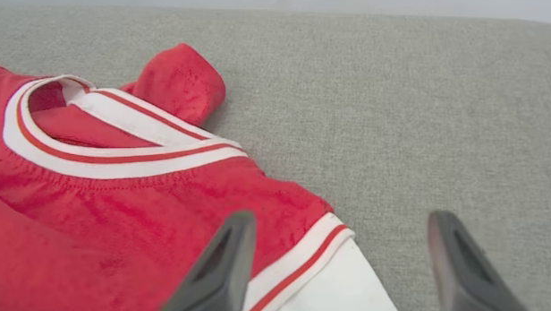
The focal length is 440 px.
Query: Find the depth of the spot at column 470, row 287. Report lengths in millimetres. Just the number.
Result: 77
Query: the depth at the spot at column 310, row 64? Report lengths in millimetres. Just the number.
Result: 332
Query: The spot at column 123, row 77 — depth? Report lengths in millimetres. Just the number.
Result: 334
